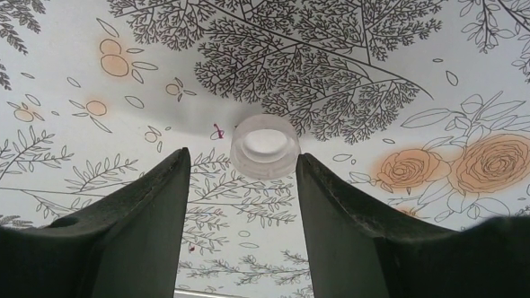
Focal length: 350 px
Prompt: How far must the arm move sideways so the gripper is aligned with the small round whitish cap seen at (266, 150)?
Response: right 11 mm

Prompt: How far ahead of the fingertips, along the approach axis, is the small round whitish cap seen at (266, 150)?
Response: ~12 mm

